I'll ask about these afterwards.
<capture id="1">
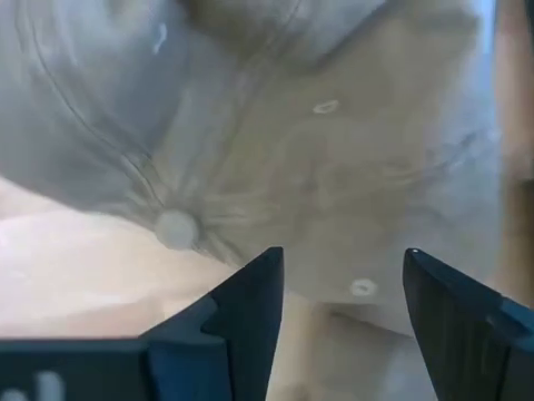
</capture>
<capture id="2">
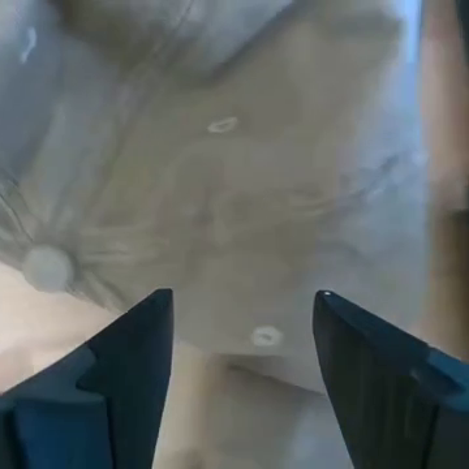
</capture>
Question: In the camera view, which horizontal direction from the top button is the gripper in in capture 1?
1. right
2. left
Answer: 1

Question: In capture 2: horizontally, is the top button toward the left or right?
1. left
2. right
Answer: 1

